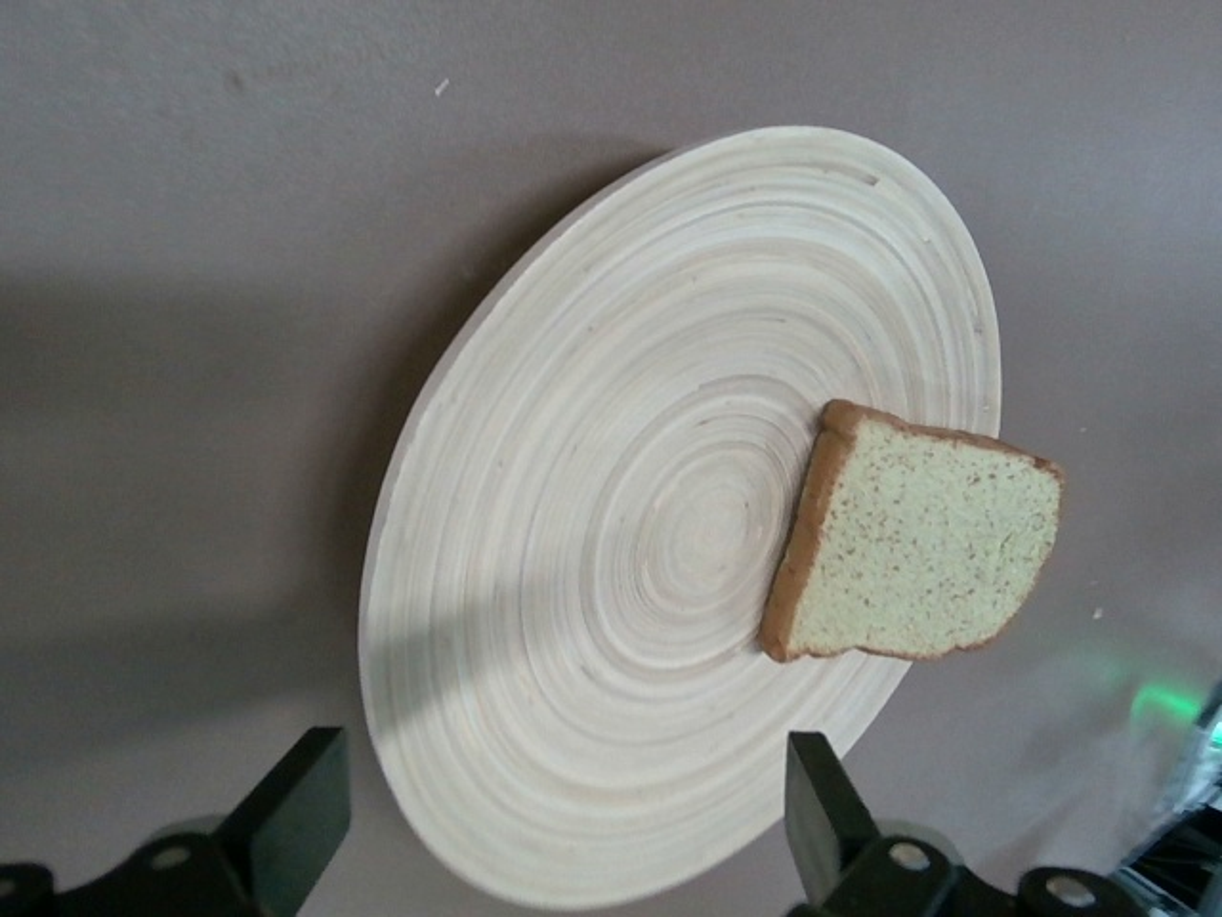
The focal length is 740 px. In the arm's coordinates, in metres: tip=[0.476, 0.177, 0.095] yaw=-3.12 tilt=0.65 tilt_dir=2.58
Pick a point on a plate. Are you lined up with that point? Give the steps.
Plate: pixel (579, 711)
Spot straight below the gripper: (456, 602)
Gap right in the picture: about 0.044 m
Gap up in the picture: about -0.074 m
Picture right, in the arm's axes = (cos(yaw), sin(yaw)) = (cos(-3.12), sin(-3.12)) = (-1.000, -0.022)
Picture up, in the arm's axes = (-sin(yaw), cos(yaw)) = (0.022, -1.000)
Move = gap right * picture right + gap up * picture up = 0.044 * (-1.000, -0.022) + (-0.074) * (0.022, -1.000) = (-0.046, 0.073) m
Target = tip + move = (0.476, 0.177) + (-0.046, 0.073) = (0.430, 0.250) m
Length of the move = sqrt((-0.046)^2 + 0.073^2) = 0.086 m
Lined up (within 0.02 m)? 0.086 >= 0.02, so no
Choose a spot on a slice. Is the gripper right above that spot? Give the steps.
Slice: pixel (923, 535)
Spot straight below the gripper: (456, 602)
Gap right in the picture: about 0.208 m
Gap up in the picture: about -0.041 m, ignoring height (the point only appears above the landing spot because of the viewpoint)
Picture right, in the arm's axes = (cos(yaw), sin(yaw)) = (cos(-3.12), sin(-3.12)) = (-1.000, -0.022)
Picture up, in the arm's axes = (-sin(yaw), cos(yaw)) = (0.022, -1.000)
Move = gap right * picture right + gap up * picture up = 0.208 * (-1.000, -0.022) + (-0.041) * (0.022, -1.000) = (-0.209, 0.036) m
Target = tip + move = (0.476, 0.177) + (-0.209, 0.036) = (0.267, 0.213) m
Length of the move = sqrt((-0.209)^2 + 0.036^2) = 0.212 m
Lined up (within 0.02 m)? 0.212 >= 0.02, so no
